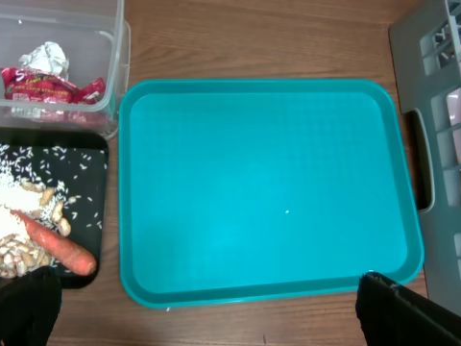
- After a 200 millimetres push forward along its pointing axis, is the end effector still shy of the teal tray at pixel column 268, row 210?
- yes
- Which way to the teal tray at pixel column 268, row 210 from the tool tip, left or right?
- right
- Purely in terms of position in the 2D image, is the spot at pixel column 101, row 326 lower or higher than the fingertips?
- lower
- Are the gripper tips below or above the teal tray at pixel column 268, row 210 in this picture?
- below
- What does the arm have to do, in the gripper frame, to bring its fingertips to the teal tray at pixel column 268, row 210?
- right: 80 millimetres, then down: 163 millimetres, then forward: 293 millimetres
